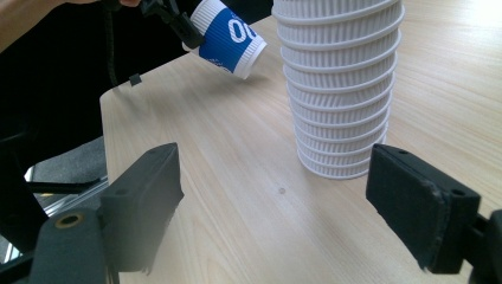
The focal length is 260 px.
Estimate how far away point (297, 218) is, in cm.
20.6
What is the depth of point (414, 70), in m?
0.307
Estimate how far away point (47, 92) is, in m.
1.135
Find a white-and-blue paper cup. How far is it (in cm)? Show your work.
Location: (232, 46)
Edge pixels: (191, 18), (258, 56)
Size in the image = √((258 - 191)² + (56 - 18)²) = 77 px
True size ≈ 9.3 cm
Distance = focal length × true size / size in the image = 260 × 9.3 / 77 = 31.4 cm
